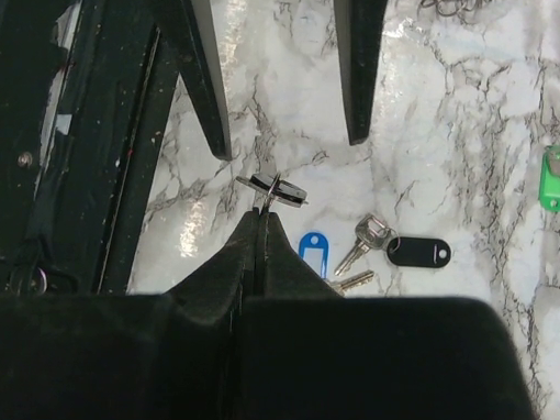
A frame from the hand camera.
**Where should a robot be, right or left of the black oval-tagged key at 420,252, to pull it away from the side edge of the picture it's nearest?**
Left

**To get the green-tagged key at 553,196 out of the picture by the longest sideways route, do I slide it left or right?**
Left

**Suppose a caption reads 'the green-tagged key at 553,196 appears on the right side of the small blue-tagged key at 314,243'. Is the caption correct?**
Yes

**If you listed the objects in the order a Hebrew reader scans a line, which comes first, the small blue-tagged key at 314,243 or the black oval-tagged key at 420,252?**
The black oval-tagged key

